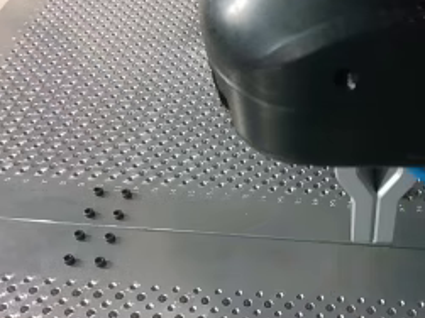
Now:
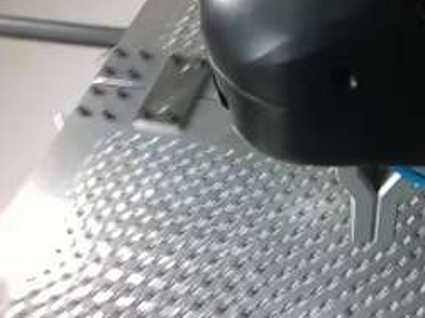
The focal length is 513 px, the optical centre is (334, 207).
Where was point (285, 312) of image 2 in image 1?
out of view
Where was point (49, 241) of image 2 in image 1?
out of view
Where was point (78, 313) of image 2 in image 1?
out of view
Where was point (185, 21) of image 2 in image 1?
out of view
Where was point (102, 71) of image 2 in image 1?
out of view
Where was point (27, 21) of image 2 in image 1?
out of view
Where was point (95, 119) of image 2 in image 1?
out of view
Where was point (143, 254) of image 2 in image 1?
out of view
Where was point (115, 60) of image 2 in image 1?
out of view
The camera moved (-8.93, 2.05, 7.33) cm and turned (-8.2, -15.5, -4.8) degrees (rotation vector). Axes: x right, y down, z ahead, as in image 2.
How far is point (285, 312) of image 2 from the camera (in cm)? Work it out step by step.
Match in image 1: out of view, so can't triangulate
Depth by eye ≈ 40.0 cm
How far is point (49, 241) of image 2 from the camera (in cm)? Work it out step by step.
Match in image 1: out of view, so can't triangulate
Depth by eye ≈ 45.5 cm
